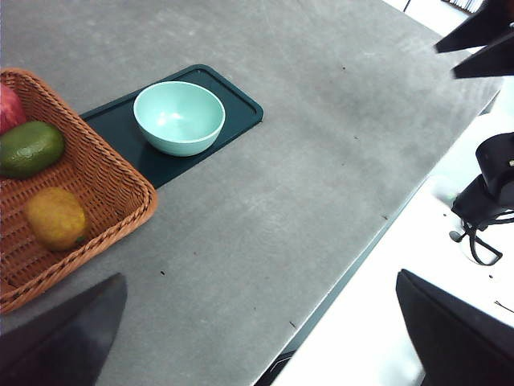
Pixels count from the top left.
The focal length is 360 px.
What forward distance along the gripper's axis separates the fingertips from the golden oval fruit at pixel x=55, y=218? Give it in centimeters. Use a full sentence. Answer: Along the tool axis, the golden oval fruit at pixel x=55, y=218 sits beyond the tool tip by 23.3 centimeters.
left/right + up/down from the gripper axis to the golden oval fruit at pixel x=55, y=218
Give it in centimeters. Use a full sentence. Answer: To line the gripper up with the golden oval fruit at pixel x=55, y=218 in its own frame, it should move 21.0 centimeters left and 8.2 centimeters down.
